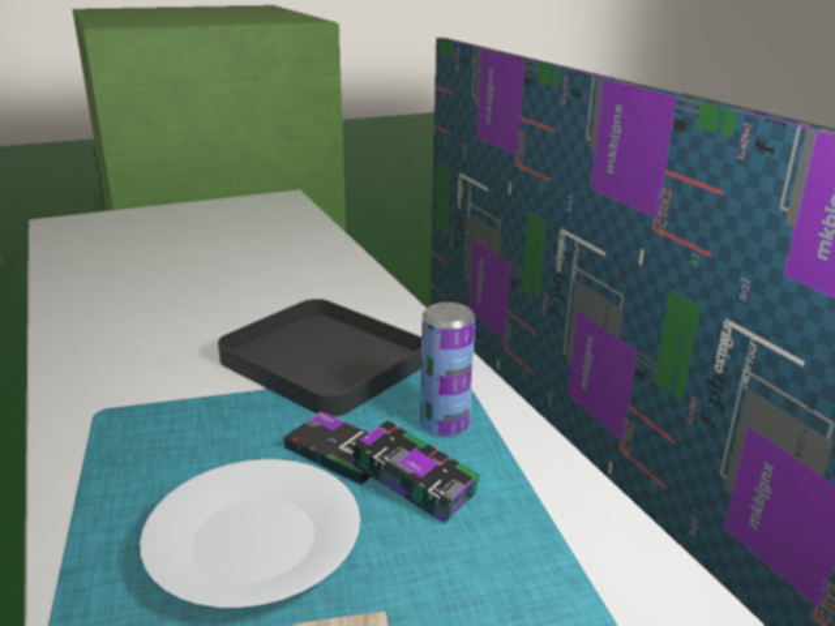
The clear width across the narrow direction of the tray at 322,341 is 17 cm.
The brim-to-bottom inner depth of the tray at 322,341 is 2 cm.
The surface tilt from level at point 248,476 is 22 degrees.
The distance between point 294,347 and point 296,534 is 34 cm.
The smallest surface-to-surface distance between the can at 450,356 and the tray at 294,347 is 7 cm.
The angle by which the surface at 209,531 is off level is 0 degrees.
